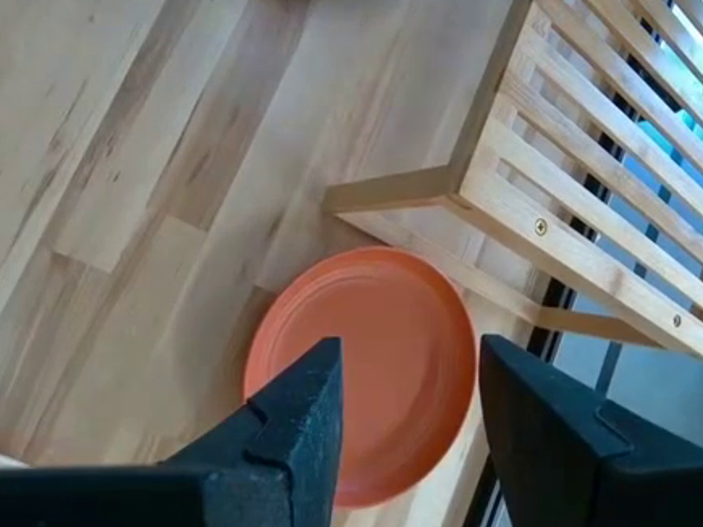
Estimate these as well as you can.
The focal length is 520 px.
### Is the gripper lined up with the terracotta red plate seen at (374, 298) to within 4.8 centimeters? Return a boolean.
false

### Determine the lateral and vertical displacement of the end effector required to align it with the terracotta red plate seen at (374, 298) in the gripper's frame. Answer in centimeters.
left by 0.6, then down by 11.0

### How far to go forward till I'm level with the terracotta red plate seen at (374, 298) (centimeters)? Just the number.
28.0

